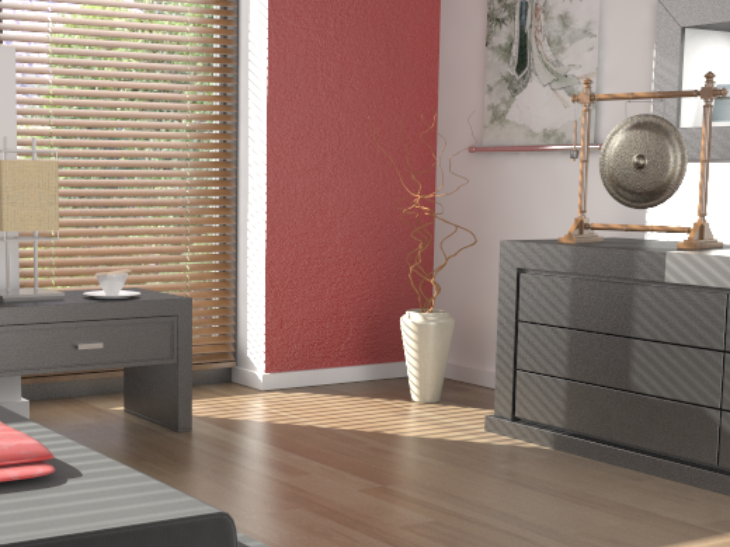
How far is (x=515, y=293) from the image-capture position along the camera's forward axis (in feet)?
12.8

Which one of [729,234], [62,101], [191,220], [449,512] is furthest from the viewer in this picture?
[191,220]

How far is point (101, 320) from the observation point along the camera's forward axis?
3666 mm

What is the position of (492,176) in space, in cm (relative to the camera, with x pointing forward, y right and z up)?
(481, 47, 37)

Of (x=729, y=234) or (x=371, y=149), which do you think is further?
(x=371, y=149)

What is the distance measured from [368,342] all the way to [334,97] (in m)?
0.96

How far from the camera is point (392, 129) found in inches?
194

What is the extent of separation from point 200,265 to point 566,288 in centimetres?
154

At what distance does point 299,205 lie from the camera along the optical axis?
4702 mm

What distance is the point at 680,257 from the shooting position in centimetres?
339

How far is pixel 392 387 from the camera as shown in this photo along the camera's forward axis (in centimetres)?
478

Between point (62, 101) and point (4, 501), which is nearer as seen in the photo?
point (4, 501)

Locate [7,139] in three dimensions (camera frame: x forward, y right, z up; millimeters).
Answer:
(3688, -1074, 406)

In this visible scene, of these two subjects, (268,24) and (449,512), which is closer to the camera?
(449,512)

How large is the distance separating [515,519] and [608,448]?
2.32ft

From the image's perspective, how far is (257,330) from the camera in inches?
185

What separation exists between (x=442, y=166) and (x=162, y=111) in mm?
1159

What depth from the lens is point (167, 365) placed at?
389 centimetres

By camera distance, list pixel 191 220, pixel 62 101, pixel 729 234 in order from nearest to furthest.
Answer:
pixel 729 234
pixel 62 101
pixel 191 220

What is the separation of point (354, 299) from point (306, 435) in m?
1.11

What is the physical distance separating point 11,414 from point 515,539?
3.76 ft

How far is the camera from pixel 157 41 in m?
4.57

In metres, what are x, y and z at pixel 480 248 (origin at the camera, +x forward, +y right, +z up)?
(4.87, 0.44, 0.09)
